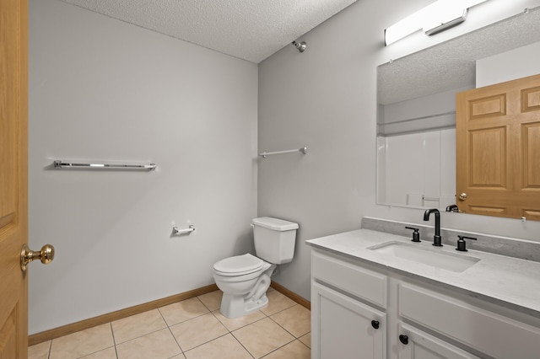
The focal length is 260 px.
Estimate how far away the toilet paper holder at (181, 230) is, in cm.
239.8
